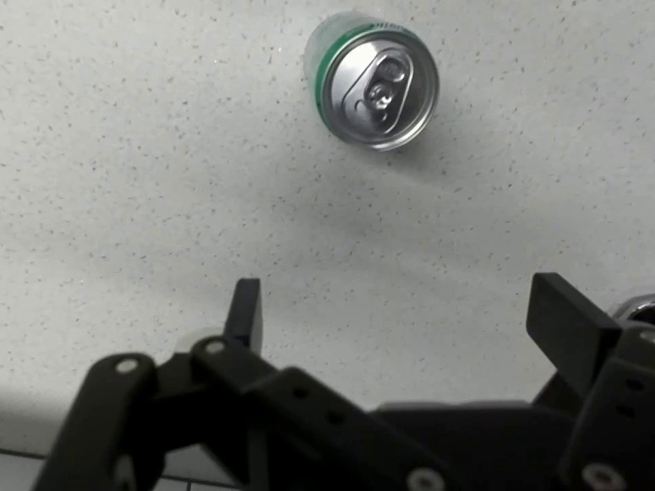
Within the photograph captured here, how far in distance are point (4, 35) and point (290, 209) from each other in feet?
0.679

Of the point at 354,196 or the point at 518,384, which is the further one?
the point at 518,384

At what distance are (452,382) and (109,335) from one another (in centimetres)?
30.6

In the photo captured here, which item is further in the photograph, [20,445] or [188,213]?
[20,445]

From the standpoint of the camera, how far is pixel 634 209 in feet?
1.300

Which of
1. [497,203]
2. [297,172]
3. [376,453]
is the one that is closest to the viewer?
[376,453]

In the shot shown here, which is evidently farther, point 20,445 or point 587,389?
point 20,445

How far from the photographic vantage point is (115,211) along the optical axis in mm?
348

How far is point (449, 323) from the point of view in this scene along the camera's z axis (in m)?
0.433

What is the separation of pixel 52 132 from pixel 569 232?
383mm

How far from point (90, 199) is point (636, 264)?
1.411 feet

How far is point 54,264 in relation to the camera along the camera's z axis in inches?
14.28

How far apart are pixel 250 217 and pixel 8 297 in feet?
0.653

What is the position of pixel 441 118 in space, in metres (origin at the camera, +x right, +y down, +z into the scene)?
(0.077, -0.087, 0.342)

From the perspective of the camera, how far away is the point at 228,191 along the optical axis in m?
0.351

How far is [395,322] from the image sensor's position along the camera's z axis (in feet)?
1.398

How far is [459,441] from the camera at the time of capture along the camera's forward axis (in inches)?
3.45

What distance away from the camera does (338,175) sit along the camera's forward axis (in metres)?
0.355

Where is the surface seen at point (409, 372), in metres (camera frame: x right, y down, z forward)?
(0.073, 0.115, 0.456)

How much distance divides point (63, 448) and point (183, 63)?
273 mm

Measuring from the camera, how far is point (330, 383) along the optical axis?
45.2cm

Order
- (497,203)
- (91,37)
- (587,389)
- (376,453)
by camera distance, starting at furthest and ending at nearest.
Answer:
1. (497,203)
2. (91,37)
3. (587,389)
4. (376,453)

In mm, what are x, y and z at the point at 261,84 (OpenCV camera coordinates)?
(-43, -104, 317)
